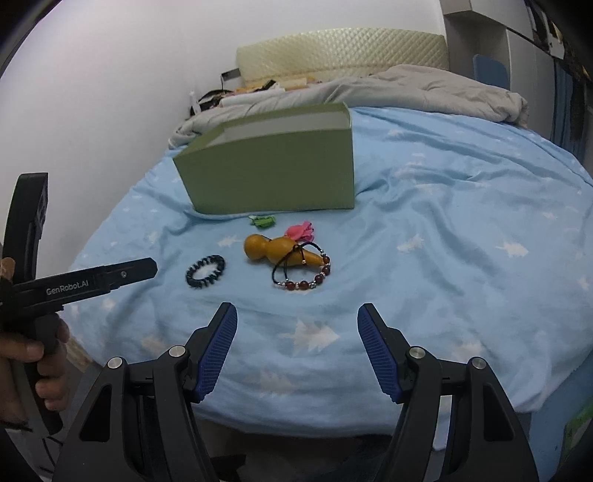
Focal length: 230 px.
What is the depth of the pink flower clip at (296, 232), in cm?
26.1
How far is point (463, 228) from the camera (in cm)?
20.8
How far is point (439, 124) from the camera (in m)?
0.48
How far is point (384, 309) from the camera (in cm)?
17.2
